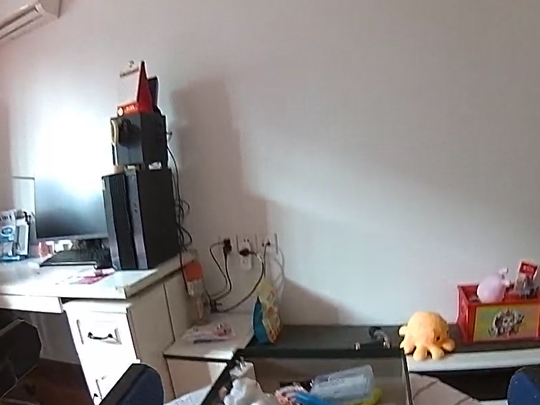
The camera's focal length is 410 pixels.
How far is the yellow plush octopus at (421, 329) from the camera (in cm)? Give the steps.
Real span ≈ 16.8 cm
Edges: (415, 313), (433, 358)
Span in pixels = √((433 − 415)² + (358 − 313)²) = 48 px
Distance = focal length × real span ÷ span in pixels = 410 × 16.8 ÷ 48 = 143.5 cm
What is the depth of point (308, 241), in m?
1.646
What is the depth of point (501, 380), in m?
1.286
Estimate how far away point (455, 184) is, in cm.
153.6
